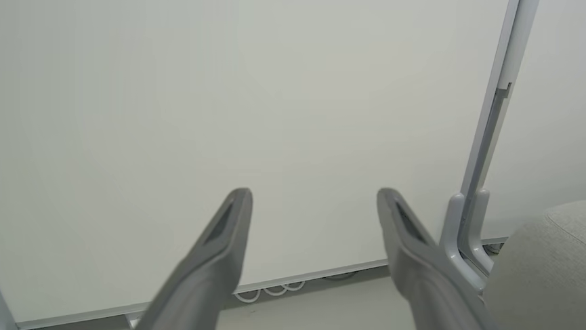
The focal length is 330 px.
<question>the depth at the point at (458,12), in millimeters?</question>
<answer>Approx. 581 mm.</answer>
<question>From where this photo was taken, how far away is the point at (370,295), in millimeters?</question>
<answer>Approx. 788 mm.</answer>
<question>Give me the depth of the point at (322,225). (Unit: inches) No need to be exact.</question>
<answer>Approx. 27 in.</answer>
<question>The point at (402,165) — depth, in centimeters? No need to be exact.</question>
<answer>Approx. 68 cm.</answer>
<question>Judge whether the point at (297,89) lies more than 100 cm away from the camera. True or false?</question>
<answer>False.</answer>
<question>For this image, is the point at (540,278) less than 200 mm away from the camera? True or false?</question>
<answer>False.</answer>
